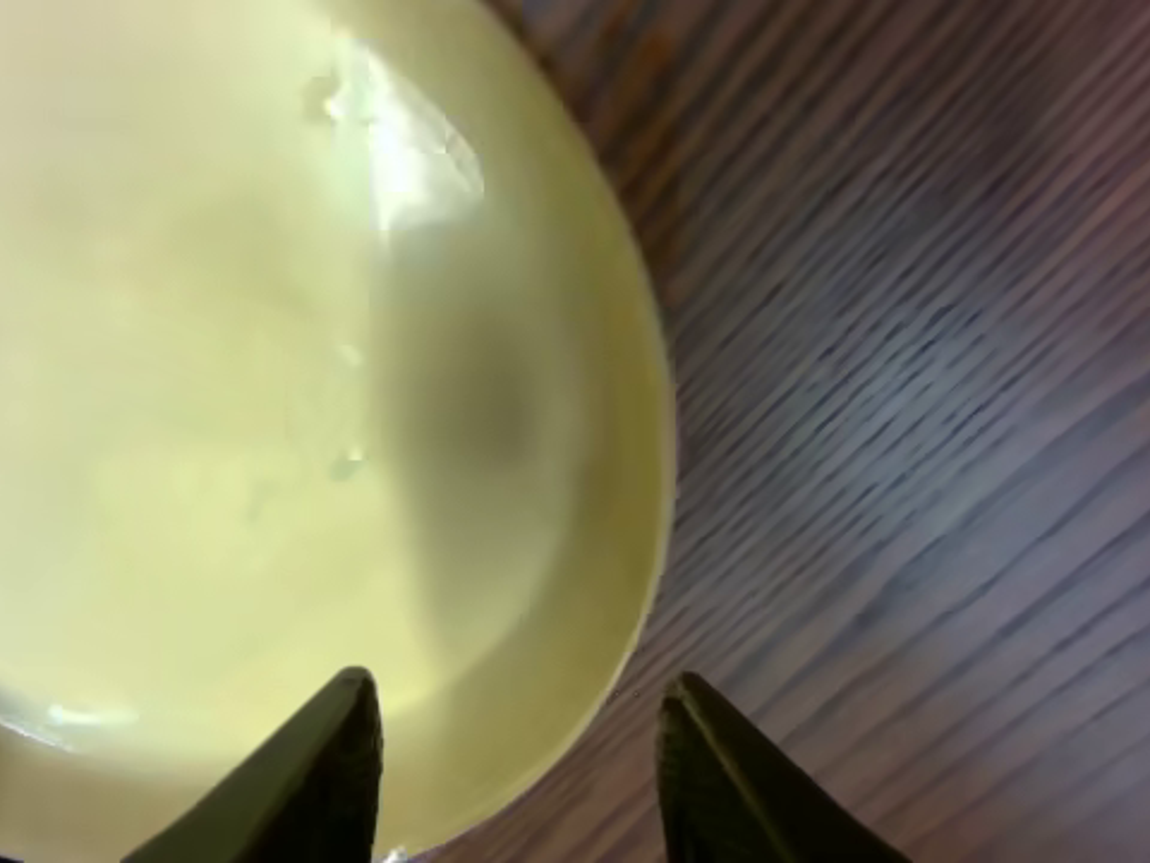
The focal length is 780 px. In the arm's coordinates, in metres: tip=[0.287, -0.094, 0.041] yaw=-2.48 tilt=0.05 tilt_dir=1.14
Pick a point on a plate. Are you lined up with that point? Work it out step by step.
Plate: at (216, 391)
Where the gripper would land: (528, 525)
Error right in the picture ~ -0.052 m
Error up in the picture ~ 0.023 m
Picture right, in the arm's axes = (cos(yaw), sin(yaw)) = (cos(-2.48), sin(-2.48)) = (-0.789, -0.614)
Picture up, in the arm's axes = (-sin(yaw), cos(yaw)) = (0.614, -0.789)
Move = error right * picture right + error up * picture up = -0.052 * (-0.789, -0.614) + 0.023 * (0.614, -0.789) = (0.055, 0.014) m
Target = tip + move = (0.287, -0.094) + (0.055, 0.014) = (0.342, -0.080) m
Length of the move = sqrt(0.055**2 + 0.014**2) = 0.057 m
Lined up (within 0.02 m)? 0.057 >= 0.02, so no
